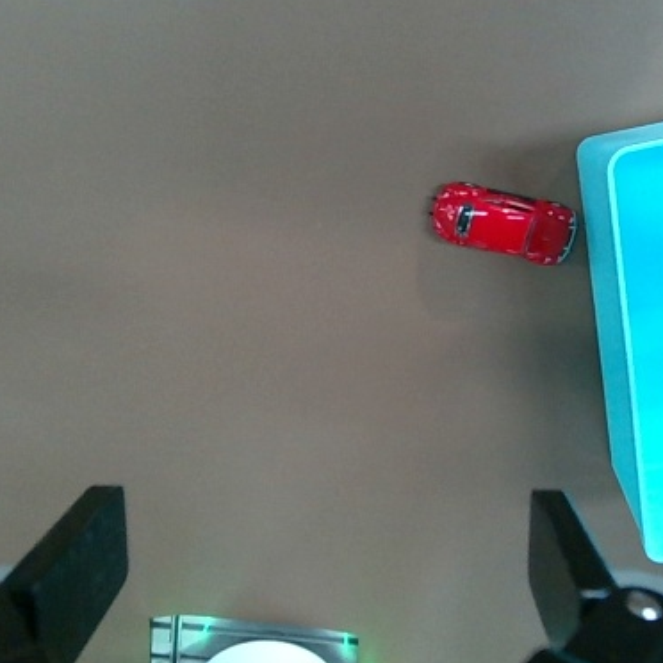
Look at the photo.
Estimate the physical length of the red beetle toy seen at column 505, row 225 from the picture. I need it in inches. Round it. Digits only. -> 4
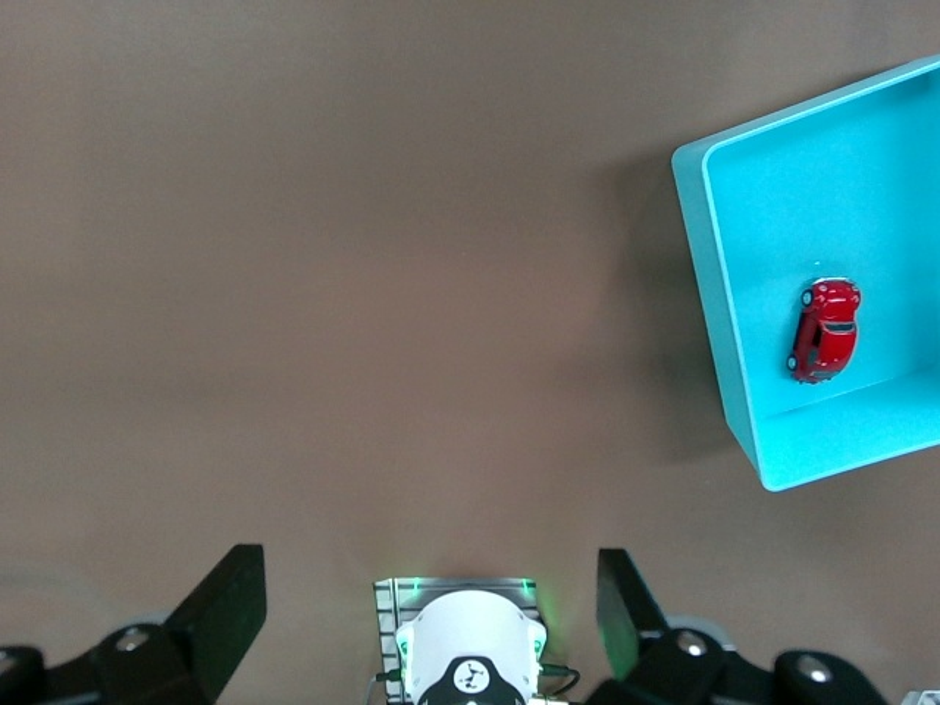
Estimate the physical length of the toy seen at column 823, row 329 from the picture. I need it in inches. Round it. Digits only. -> 4
